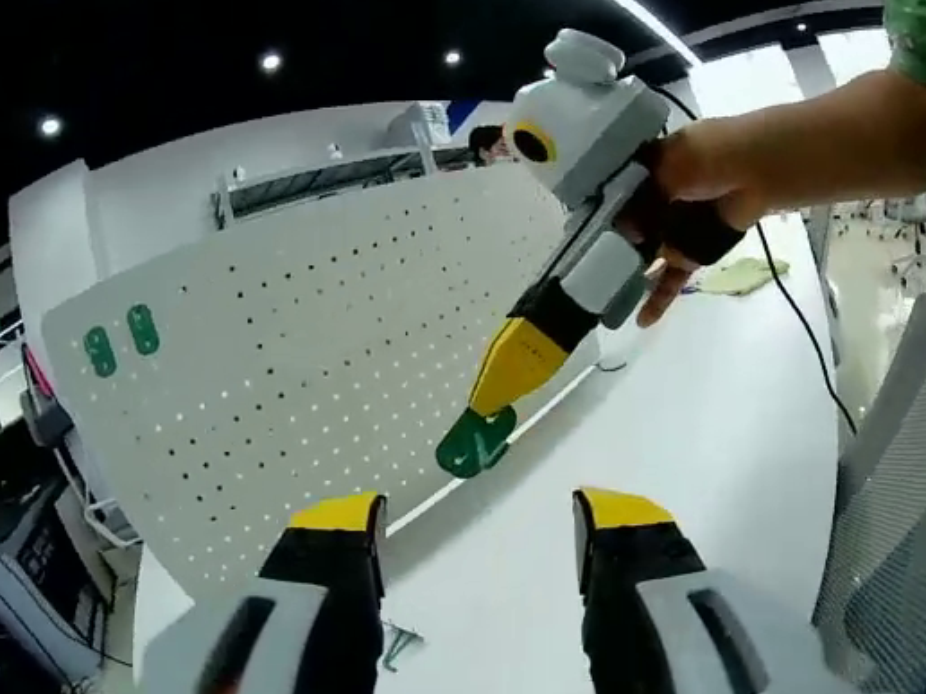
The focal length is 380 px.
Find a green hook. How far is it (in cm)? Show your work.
Location: (474, 442)
Edge pixels: (455, 421), (501, 457)
Span in pixels = √((501 − 455)² + (457 − 421)²) = 58 px
Real span ≈ 2.8 cm
Depth = focal length × real span ÷ span in pixels = 380 × 2.8 ÷ 58 = 18.3 cm
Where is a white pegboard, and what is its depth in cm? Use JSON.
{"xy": [302, 363], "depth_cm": 34.1}
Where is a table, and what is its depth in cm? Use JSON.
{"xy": [715, 399], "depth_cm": 41.1}
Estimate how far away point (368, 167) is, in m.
2.58
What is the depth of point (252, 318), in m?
0.31
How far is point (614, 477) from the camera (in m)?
0.36
